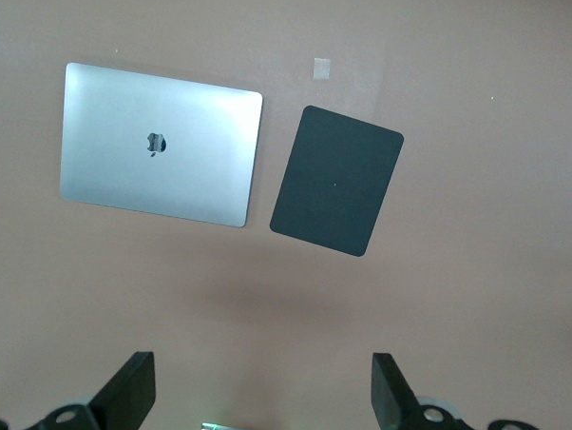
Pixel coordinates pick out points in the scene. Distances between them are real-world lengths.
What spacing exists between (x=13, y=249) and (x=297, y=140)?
0.51 m

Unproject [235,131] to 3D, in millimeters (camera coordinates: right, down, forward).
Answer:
(-78, -128, 570)

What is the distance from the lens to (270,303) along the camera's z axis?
0.62 meters

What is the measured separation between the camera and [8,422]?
0.67 meters

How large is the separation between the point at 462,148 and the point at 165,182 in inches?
18.50

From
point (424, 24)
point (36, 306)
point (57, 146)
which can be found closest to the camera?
point (424, 24)

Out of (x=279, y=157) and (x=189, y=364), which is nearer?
(x=279, y=157)

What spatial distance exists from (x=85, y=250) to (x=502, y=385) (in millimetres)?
758

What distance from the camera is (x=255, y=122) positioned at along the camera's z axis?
567 millimetres

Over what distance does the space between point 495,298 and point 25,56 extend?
84.9cm

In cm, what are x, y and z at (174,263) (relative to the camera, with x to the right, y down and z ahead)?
(-18.7, 8.2, 61.6)

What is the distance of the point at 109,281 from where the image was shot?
2.047 ft

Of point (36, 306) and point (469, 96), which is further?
point (36, 306)

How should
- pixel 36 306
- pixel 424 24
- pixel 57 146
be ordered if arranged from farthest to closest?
pixel 36 306
pixel 57 146
pixel 424 24

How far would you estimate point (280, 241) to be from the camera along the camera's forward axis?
1.987 ft

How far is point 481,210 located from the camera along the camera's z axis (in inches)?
23.22

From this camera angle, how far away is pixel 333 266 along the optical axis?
0.61 metres

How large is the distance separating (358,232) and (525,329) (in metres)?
0.34

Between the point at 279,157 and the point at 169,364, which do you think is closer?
the point at 279,157

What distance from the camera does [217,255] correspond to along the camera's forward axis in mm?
612

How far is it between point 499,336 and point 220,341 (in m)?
0.48

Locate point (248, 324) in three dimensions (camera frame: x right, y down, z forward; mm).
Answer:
(-65, 189, 630)

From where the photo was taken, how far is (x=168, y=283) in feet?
2.04
